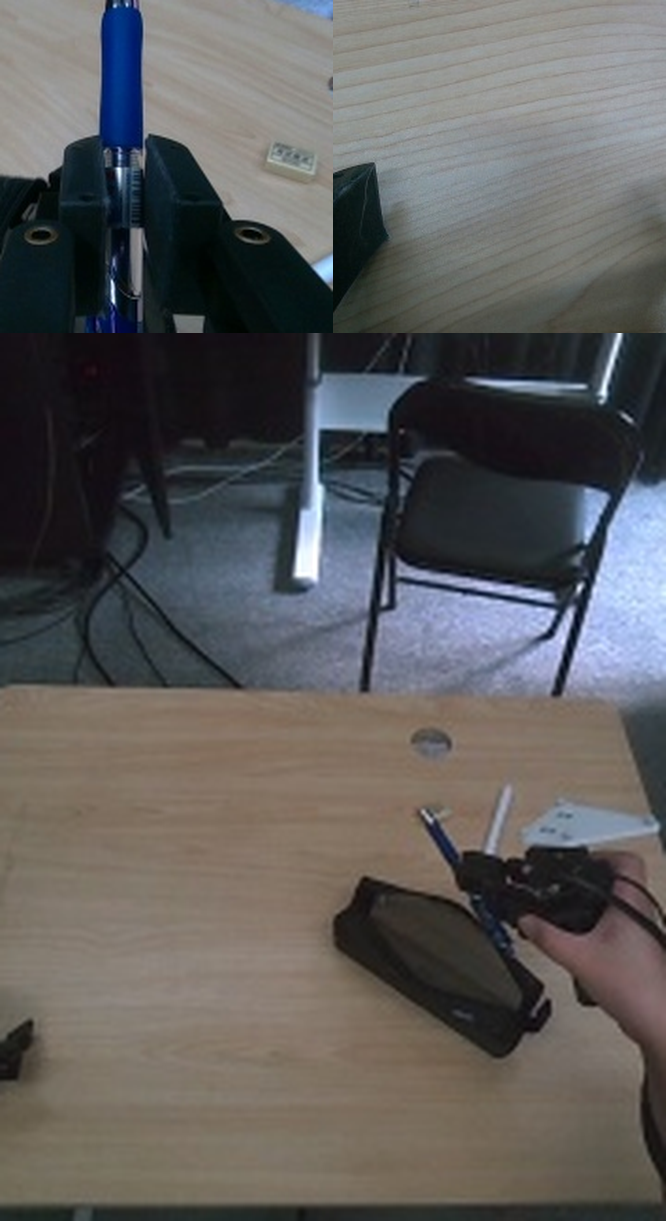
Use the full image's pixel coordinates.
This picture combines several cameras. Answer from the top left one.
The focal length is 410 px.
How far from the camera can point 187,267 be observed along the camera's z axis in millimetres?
80

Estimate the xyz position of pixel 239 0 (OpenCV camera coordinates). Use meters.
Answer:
(0.077, -0.179, 0.460)

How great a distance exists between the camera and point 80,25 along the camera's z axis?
416mm

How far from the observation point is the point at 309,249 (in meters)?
0.28

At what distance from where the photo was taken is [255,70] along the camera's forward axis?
1.280 ft

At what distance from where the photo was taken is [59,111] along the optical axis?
0.34m

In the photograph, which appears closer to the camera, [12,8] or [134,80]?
[134,80]

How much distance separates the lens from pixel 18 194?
0.691ft

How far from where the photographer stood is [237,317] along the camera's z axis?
0.232ft

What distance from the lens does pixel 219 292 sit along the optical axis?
0.254ft

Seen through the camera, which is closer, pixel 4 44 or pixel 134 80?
pixel 134 80

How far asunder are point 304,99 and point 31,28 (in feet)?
0.89

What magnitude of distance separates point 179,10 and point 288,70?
0.13 m

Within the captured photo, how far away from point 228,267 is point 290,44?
1.264ft

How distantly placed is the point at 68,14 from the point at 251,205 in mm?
282

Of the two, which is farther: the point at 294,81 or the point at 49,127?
the point at 294,81

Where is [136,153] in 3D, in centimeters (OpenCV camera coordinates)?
(-0.8, -0.3, 10.0)

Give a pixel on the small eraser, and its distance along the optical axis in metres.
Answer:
(290, 161), 0.313 metres
